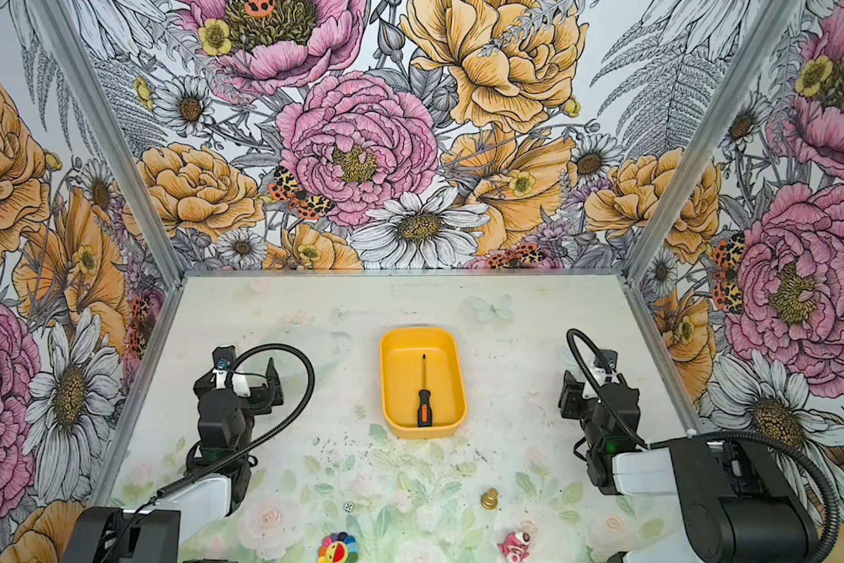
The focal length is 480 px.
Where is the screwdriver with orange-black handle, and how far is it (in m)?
(425, 419), 0.944 m
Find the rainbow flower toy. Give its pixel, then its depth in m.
(338, 553), 0.799 m
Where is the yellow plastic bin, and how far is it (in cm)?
(402, 364), 105.4 cm
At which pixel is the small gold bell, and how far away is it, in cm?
(489, 501), 85.0 cm
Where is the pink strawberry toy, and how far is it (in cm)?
(515, 546), 77.8 cm
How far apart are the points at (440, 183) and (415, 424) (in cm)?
53.3
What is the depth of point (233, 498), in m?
0.669
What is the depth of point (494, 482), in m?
0.899
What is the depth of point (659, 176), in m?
1.069
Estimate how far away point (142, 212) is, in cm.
109.6
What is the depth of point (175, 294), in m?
1.257
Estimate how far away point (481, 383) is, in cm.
101.9
